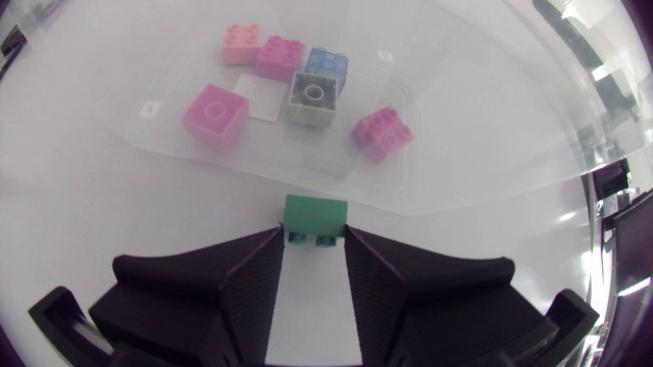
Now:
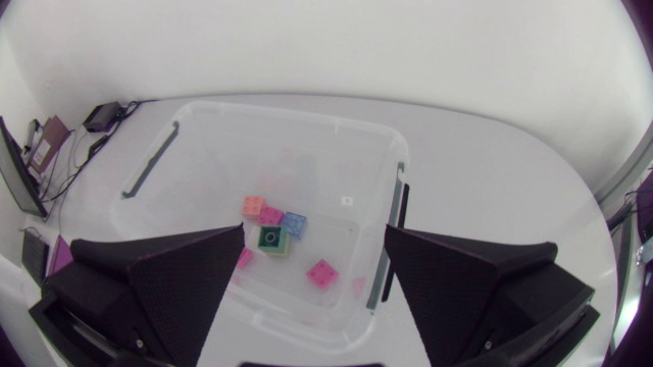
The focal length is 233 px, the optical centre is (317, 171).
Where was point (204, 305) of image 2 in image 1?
on the gripper
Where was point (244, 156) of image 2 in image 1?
out of view
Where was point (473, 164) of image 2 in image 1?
[487, 64]
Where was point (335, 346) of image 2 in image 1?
moved
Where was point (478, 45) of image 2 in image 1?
out of view
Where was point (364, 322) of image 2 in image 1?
moved
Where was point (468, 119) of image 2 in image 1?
[469, 28]
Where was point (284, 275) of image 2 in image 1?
[320, 157]
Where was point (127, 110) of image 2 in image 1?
out of view
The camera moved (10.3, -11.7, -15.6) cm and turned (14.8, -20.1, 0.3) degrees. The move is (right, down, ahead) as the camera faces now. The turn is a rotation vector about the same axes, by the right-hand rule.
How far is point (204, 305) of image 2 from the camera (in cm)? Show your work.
Same point in image 1: it moves with the camera, so can't triangulate
Depth by eye ≈ 6.2 cm
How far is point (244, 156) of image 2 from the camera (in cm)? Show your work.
Same point in image 1: out of view, so can't triangulate
Depth by eye ≈ 30.2 cm
